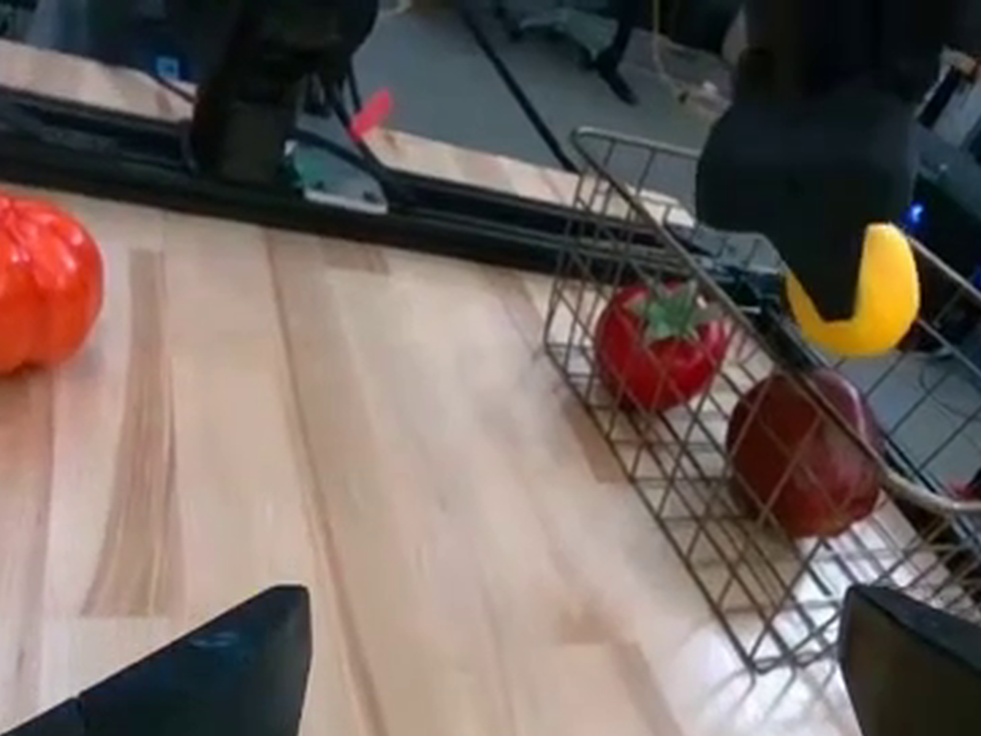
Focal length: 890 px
### Horizontally speaking, does the tomato at [658, 346] need to move left or right to be in the middle of the image?
left

### As seen in the frame, on which horizontal side of the dark red apple are the fingertips?
left

